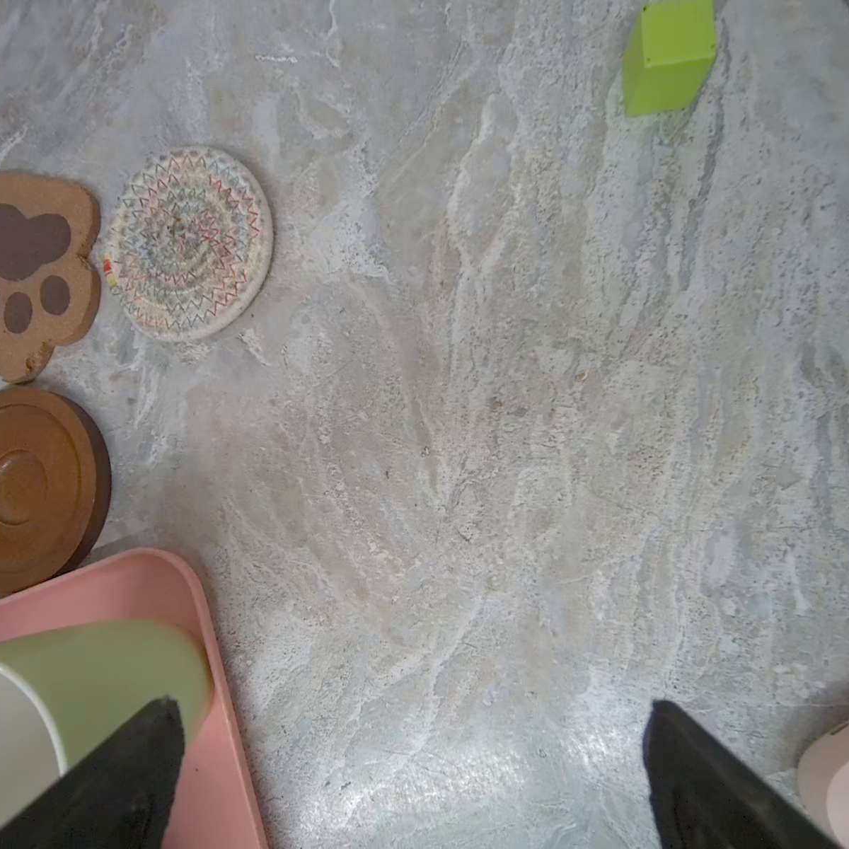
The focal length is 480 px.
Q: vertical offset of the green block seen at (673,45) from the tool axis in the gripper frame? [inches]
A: 5.7 in up
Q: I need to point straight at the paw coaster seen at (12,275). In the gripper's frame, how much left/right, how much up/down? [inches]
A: 9.7 in left and 1.8 in up
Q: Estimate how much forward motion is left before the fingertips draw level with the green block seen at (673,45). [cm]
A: 20.9 cm
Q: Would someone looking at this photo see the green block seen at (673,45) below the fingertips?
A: No
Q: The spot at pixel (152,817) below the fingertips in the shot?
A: Yes
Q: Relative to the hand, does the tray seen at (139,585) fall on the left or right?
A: Left
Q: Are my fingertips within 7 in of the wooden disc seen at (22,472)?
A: No
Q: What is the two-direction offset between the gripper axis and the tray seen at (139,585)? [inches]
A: 5.8 in left and 3.7 in down
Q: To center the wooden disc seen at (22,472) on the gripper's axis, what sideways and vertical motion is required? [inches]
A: 9.0 in left and 2.0 in down
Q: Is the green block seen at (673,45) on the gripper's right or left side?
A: Right
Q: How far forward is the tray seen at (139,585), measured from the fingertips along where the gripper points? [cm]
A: 14.1 cm
